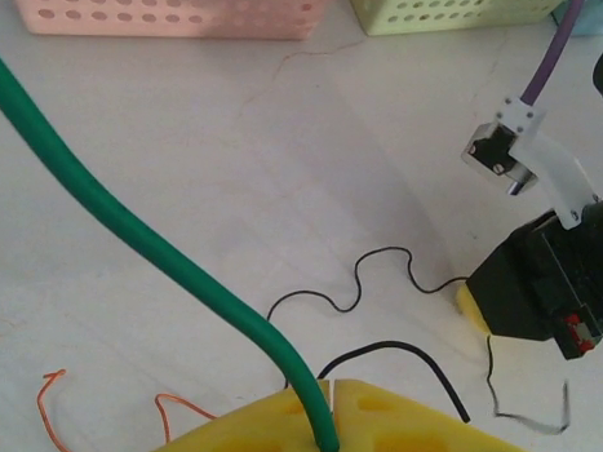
Ranking the point at x=288, y=58 and the point at x=129, y=9 by depth, the farther comes out as the point at x=288, y=58.
Of the two, the point at x=535, y=155 and the point at x=384, y=189, the one nearest the camera is the point at x=535, y=155.
The point at x=247, y=448 is at a depth of 73 mm.
